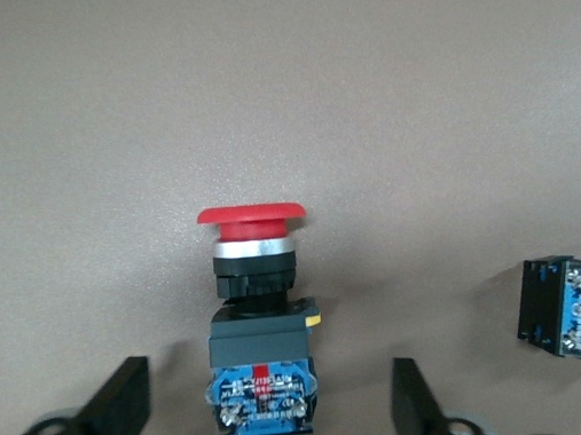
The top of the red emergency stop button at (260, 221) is 3 cm above the tabletop.
